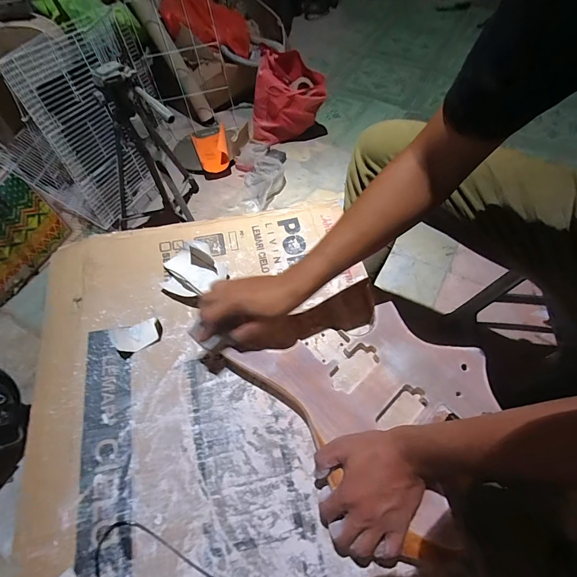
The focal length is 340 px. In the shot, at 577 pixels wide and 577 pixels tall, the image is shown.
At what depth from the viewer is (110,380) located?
0.488 meters

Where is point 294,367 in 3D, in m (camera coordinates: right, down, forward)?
(0.008, 0.110, 0.473)

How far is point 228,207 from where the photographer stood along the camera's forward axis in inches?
48.64

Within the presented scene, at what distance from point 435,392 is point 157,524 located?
388mm

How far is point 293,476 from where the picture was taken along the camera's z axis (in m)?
0.447

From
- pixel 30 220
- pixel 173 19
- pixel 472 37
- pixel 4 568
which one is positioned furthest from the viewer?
pixel 472 37

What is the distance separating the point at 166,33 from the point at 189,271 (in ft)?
3.754

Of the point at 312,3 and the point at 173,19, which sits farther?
the point at 312,3

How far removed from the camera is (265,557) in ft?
1.325

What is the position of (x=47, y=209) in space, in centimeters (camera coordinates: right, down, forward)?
(-76.2, -25.0, 106.7)

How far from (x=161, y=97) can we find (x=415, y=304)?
3.955 ft

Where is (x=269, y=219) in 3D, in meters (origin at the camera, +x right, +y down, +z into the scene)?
(-0.036, -0.132, 0.647)

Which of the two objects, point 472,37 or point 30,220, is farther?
point 472,37

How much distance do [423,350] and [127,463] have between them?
42.9 cm

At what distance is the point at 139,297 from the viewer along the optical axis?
558 mm

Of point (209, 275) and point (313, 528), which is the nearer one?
point (313, 528)

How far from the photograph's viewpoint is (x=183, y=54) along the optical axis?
1.272 metres

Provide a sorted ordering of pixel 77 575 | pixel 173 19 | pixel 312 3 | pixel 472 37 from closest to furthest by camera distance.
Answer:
1. pixel 77 575
2. pixel 173 19
3. pixel 472 37
4. pixel 312 3

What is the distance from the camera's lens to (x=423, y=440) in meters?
0.365

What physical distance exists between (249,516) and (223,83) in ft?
4.795

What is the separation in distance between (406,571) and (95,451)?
41.2cm

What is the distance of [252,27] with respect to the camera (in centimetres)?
156.6

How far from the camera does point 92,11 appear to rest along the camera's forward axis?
1.081 m
